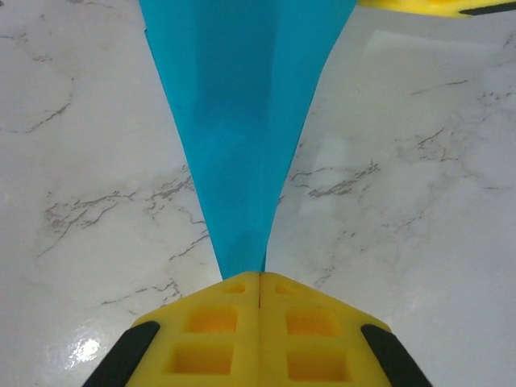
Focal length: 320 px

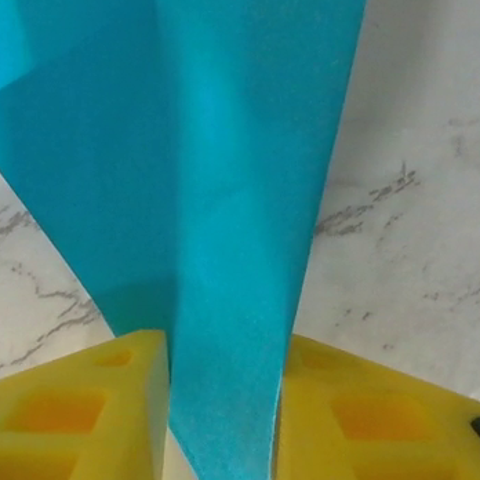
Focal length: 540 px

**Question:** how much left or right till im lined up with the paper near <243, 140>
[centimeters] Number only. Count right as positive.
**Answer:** 0.4

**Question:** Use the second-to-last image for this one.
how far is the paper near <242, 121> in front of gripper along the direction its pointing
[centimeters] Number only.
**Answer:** 4.8

